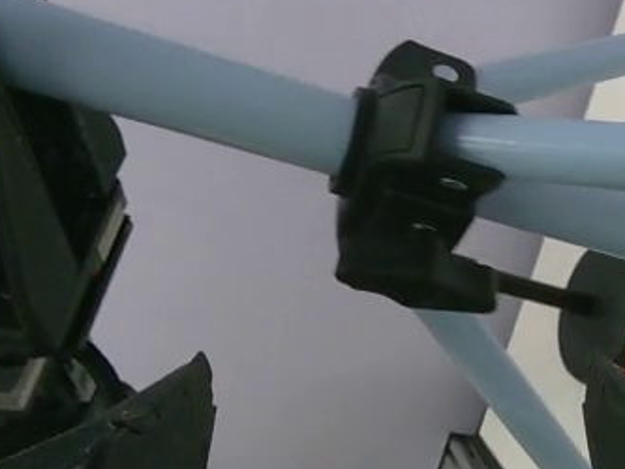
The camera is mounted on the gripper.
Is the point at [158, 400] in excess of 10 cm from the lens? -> yes
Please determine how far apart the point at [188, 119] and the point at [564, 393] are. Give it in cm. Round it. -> 48
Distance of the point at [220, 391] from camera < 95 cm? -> yes
